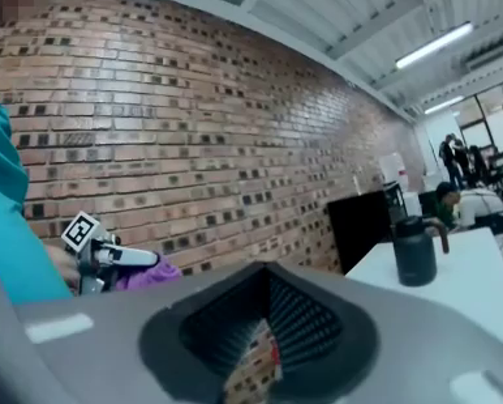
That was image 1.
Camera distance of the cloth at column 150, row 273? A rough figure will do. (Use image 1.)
0.29 m
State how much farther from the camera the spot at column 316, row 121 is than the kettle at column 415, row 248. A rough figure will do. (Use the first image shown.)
0.93 m
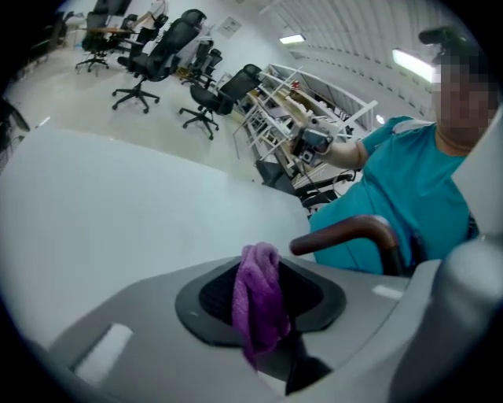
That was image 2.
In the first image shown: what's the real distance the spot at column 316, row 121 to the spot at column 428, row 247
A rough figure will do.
1.23 m
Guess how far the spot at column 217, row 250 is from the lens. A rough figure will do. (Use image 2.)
0.17 m
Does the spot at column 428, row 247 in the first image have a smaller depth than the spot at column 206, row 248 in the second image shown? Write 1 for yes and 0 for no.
0
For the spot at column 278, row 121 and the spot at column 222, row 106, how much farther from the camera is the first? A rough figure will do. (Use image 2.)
0.42 m
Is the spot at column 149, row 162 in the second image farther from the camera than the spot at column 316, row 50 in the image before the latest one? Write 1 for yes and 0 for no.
0
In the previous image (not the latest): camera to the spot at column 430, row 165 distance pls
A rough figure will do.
4.44 m
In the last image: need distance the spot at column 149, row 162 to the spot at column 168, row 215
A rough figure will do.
0.09 m
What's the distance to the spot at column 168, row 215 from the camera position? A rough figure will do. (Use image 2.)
0.14 m
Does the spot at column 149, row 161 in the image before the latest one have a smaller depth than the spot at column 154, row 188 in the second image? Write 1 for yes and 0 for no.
0
